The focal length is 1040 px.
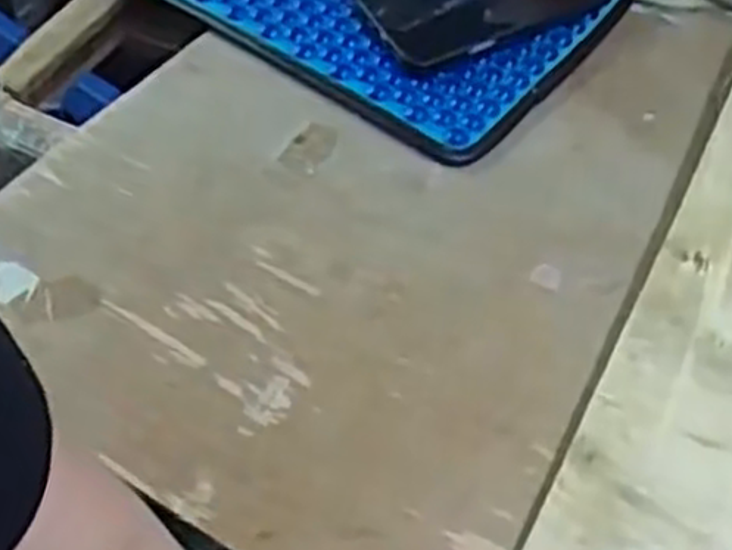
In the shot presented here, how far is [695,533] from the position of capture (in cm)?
49.0

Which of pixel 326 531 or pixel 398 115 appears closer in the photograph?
pixel 326 531

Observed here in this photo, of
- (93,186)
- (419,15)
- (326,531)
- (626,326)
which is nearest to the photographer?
(326,531)

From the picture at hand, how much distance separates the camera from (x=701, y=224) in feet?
1.932

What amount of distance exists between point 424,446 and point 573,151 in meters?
0.231

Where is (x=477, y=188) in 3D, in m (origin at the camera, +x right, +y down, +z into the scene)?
(0.067, -0.052, 0.621)

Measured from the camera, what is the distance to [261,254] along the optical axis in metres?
0.582

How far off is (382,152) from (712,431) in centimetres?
25.1

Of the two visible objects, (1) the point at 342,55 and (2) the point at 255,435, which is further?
(1) the point at 342,55

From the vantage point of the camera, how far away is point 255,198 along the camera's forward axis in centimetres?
60.7

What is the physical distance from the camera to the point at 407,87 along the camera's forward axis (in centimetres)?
65.6

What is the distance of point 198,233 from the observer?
589 mm

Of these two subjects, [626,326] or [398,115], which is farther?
[398,115]

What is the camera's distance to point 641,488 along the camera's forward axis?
19.68 inches

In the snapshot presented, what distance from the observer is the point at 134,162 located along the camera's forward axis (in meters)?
0.619

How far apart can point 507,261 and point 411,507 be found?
15.8 cm

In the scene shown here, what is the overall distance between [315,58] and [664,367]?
11.81 inches

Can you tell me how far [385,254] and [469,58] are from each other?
16.9 cm

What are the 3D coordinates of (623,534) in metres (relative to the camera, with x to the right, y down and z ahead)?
(0.120, 0.120, 0.487)

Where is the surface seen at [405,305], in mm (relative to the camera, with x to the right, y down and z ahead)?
(22, 17, 568)

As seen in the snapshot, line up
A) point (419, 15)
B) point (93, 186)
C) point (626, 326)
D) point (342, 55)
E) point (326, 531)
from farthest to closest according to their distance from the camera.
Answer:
point (419, 15), point (342, 55), point (93, 186), point (626, 326), point (326, 531)

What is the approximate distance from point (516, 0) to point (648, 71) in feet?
0.601

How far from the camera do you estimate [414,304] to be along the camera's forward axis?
569 mm
